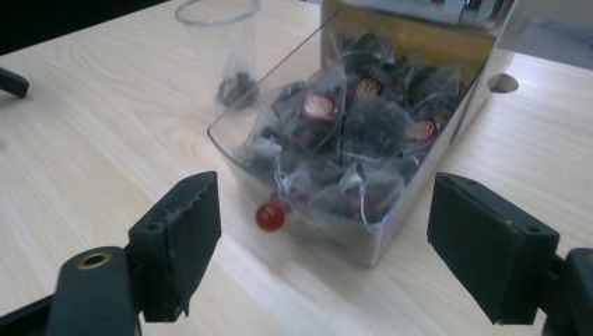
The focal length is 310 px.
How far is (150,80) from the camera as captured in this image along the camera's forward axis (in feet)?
1.171

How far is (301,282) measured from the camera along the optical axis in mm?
183

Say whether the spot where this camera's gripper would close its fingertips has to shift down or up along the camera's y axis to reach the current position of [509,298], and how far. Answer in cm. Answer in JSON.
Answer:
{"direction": "down", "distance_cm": 2.3}

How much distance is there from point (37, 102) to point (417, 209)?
16.10 inches

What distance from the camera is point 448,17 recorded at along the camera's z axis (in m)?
0.171

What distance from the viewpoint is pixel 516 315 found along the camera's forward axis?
68 millimetres

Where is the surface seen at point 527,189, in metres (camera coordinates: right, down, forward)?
(0.171, 0.016, 0.222)

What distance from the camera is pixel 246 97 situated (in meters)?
0.204

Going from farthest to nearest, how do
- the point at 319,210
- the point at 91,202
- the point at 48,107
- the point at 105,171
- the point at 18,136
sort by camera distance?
the point at 48,107 > the point at 18,136 > the point at 105,171 > the point at 91,202 > the point at 319,210

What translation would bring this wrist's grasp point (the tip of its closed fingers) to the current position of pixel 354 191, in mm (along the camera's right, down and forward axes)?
(22, 5, 46)

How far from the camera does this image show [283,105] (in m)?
0.216

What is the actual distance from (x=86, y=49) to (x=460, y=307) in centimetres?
52.4

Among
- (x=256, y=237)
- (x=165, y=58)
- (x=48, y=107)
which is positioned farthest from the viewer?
(x=165, y=58)

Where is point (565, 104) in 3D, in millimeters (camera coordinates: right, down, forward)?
(259, -61, 290)

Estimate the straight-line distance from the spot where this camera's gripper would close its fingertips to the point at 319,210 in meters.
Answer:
0.047

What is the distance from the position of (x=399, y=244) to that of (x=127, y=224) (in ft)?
0.623

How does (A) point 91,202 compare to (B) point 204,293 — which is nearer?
(B) point 204,293

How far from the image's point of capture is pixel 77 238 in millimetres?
213

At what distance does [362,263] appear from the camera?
0.605 ft

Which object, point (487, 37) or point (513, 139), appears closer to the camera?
point (487, 37)

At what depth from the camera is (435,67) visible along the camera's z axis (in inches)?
8.57

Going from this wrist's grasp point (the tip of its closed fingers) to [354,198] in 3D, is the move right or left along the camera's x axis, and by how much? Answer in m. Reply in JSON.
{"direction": "right", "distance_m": 0.021}

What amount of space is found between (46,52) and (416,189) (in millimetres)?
519

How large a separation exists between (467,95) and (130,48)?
429 millimetres

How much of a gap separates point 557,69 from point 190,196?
16.61 inches

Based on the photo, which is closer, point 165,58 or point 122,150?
point 122,150

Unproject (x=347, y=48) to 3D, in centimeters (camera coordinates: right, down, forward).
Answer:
(3.9, -9.0, 22.9)
